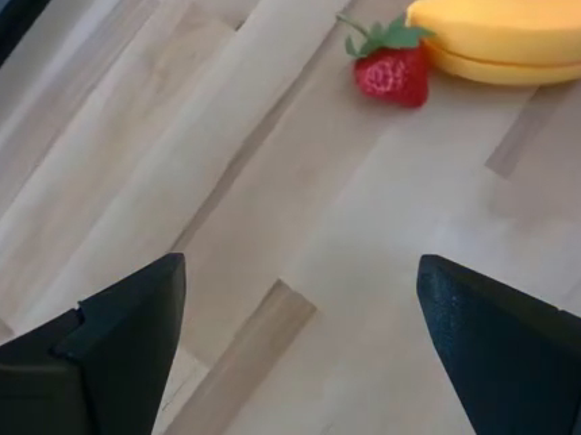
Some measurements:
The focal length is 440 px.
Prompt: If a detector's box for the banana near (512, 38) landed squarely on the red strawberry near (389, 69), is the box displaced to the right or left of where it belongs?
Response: left

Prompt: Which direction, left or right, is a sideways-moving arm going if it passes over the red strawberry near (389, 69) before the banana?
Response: right

